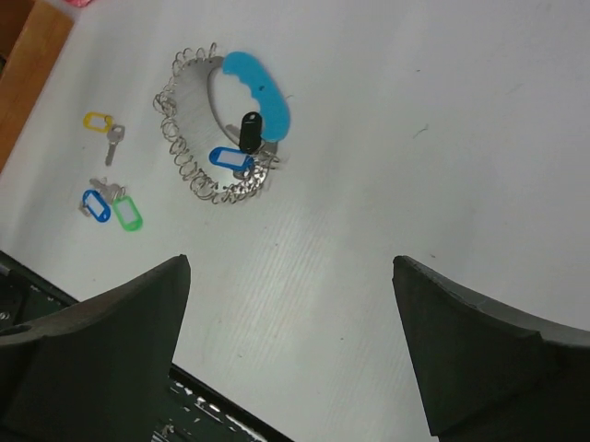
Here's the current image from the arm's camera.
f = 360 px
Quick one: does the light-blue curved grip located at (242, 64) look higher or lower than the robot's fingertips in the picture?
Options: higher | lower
higher
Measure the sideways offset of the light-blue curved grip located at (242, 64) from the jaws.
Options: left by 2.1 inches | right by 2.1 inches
left by 2.1 inches
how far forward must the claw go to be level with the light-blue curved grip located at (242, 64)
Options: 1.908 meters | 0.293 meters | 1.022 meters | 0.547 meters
0.293 meters
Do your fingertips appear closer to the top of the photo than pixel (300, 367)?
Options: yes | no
yes
